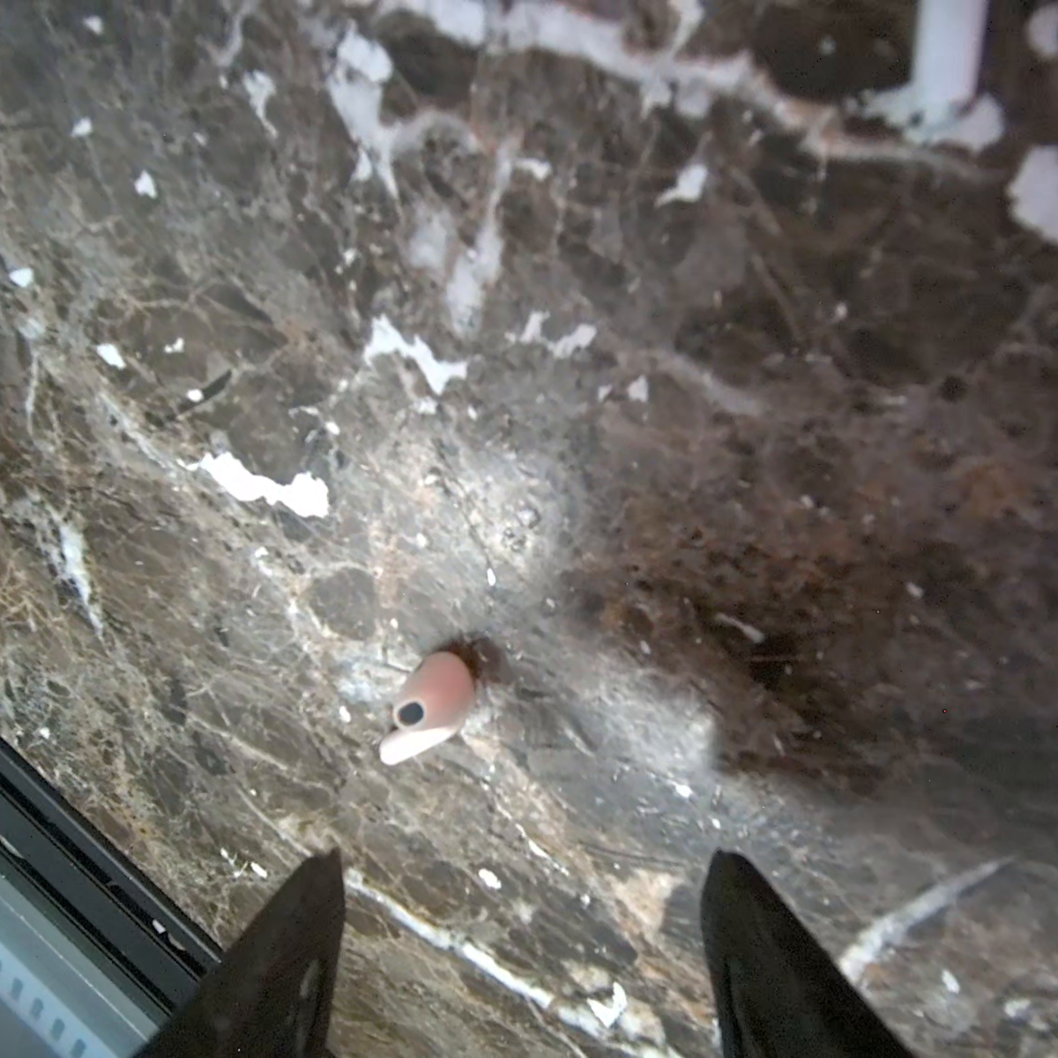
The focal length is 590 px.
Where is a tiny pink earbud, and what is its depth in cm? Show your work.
Pixel: (434, 699)
Endpoints: (397, 696), (457, 731)
Span in the image = √((457 − 397)² + (731 − 696)²) = 69 px
True span ≈ 1.3 cm
Distance from the camera = focal length × true span / span in the image = 590 × 1.3 / 69 = 11.1 cm
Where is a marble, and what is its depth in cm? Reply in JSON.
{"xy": [875, 504], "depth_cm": 8.8}
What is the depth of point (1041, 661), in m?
0.09
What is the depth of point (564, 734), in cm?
11.8
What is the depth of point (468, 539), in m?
0.11
